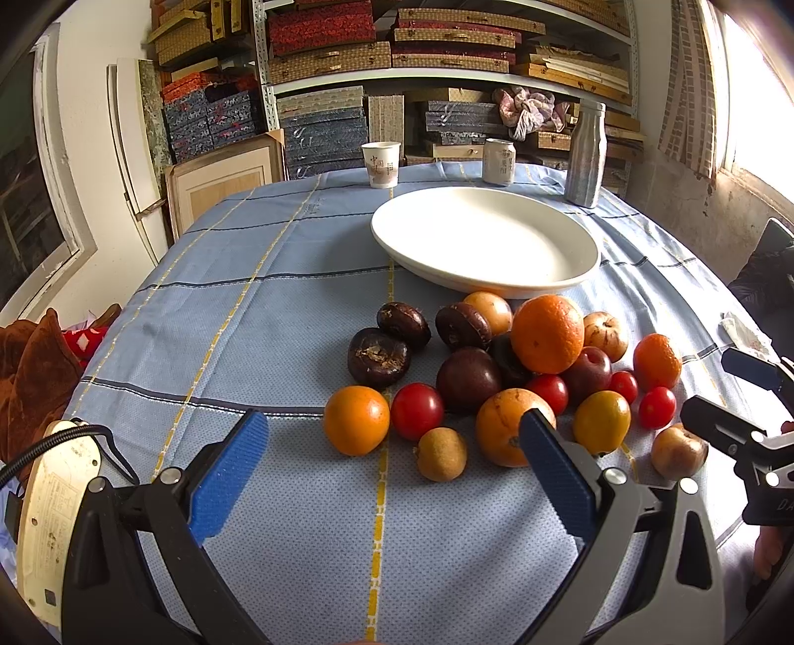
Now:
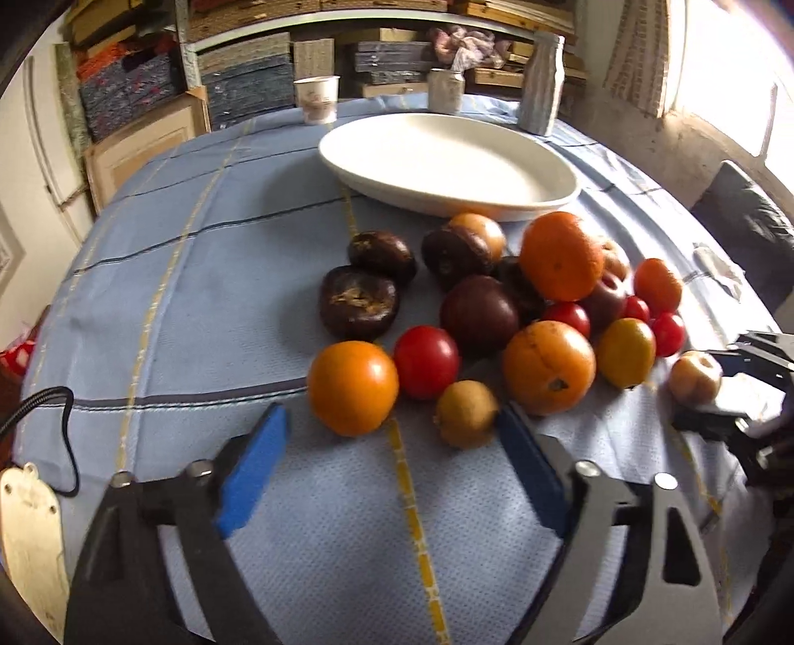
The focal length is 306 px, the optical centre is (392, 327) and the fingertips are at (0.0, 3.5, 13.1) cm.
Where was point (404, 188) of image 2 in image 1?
[432, 267]
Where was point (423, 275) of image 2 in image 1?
[436, 341]
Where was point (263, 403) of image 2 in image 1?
[292, 420]
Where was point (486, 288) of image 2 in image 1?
[471, 359]
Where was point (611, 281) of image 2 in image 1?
[597, 357]
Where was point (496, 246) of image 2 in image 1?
[501, 322]
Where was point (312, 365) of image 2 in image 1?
[329, 399]
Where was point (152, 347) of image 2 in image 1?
[213, 363]
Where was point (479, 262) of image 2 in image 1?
[477, 336]
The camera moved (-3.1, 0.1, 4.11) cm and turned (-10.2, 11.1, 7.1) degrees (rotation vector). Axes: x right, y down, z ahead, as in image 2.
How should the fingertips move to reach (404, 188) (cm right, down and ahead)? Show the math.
Match in image 1: (432, 267)
Lens distortion: small
Corrected for the turn = (432, 267) rotated by (10.2, -11.1, -7.1) degrees = (361, 207)
Parallax in x = 361 - 404 = -43 px
Pixels from centre = 361 - 392 = -31 px
Depth = (focal length * move right - pixels from centre * move ahead) / parallax = (306 * (-3.1) - (-31) * 4.11) / (-43) = (-948.6 - (-127.41)) / (-43) = -821.19 / (-43) = 19.1 cm
Right of the camera ≈ 0.8 cm
Down from the camera ≈ -9.4 cm
From the fingertips = (right, down, depth) - fingertips = (0.8, -9.4, 19.1) - (0.0, 3.5, 13.1) = (0.8, -12.9, 6.0) cm
Between the fingers? no
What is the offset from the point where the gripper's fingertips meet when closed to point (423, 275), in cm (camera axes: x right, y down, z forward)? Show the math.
Match in image 1: (436, 341)
Lens distortion: small
Corrected for the turn = (436, 341) rotated by (10.2, -11.1, -7.1) degrees = (375, 284)
Parallax in x = 375 - 423 = -48 px
Pixels from centre = 375 - 392 = -17 px
Depth = (focal length * move right - pixels from centre * move ahead) / parallax = (306 * (-3.1) - (-17) * 4.11) / (-48) = (-948.6 - (-69.87)) / (-48) = -878.73 / (-48) = 18.3 cm
Right of the camera = (x - centre x) * depth / focal length = (423 - 392) * 18.3 / 306 = 1.9 cm
Down from the camera = (y - centre y) * depth / focal length = (275 - 327) * 18.3 / 306 = -3.1 cm
From the fingertips = (right, down, depth) - fingertips = (1.9, -3.1, 18.3) - (0.0, 3.5, 13.1) = (1.9, -6.6, 5.2) cm
Between the fingers? no
